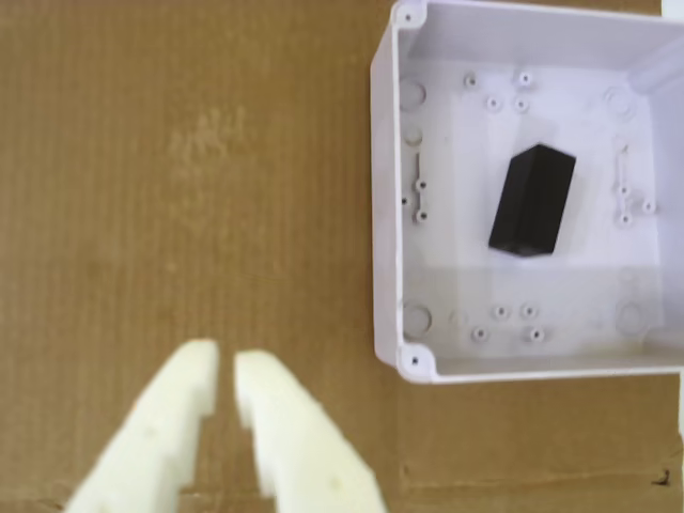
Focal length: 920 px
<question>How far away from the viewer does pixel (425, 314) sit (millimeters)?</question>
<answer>About 276 millimeters from the camera.</answer>
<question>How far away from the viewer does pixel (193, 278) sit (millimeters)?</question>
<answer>About 270 millimeters from the camera.</answer>
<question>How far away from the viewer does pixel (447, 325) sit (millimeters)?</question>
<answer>About 276 millimeters from the camera.</answer>
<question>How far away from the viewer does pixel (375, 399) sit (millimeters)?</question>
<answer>About 276 millimeters from the camera.</answer>
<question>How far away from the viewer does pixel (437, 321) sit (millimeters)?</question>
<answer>About 276 millimeters from the camera.</answer>
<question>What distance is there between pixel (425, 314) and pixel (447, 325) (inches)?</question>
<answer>Roughly 0.3 inches.</answer>
